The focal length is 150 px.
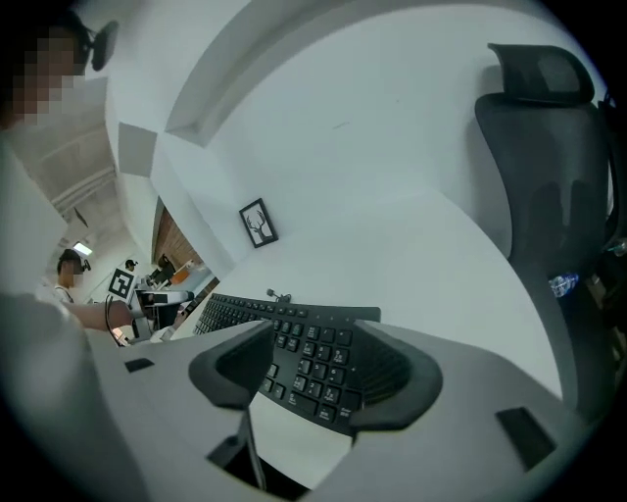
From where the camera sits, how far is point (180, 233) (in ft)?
4.018

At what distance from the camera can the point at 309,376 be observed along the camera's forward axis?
0.430ft

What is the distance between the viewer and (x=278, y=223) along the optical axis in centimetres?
65.4

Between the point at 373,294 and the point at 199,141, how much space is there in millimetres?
923

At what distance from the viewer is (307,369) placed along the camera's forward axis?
0.138 metres

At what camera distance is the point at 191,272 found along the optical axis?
1.229 metres

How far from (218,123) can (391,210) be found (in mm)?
757

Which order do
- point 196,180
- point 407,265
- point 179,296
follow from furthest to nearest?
point 196,180, point 179,296, point 407,265

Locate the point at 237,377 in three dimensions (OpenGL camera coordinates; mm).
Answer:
(-37, -63, -54)

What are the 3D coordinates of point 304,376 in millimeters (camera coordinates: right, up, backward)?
(-10, -140, -133)

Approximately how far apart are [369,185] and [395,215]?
0.446ft

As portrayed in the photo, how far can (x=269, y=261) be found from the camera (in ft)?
1.621

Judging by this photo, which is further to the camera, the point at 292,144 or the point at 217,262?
the point at 217,262

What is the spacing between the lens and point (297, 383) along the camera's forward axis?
129mm

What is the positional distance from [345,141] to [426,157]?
0.791 feet

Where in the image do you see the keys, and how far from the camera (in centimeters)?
[317,370], 13.4 centimeters

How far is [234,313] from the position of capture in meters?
0.276

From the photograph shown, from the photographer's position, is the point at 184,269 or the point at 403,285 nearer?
the point at 403,285
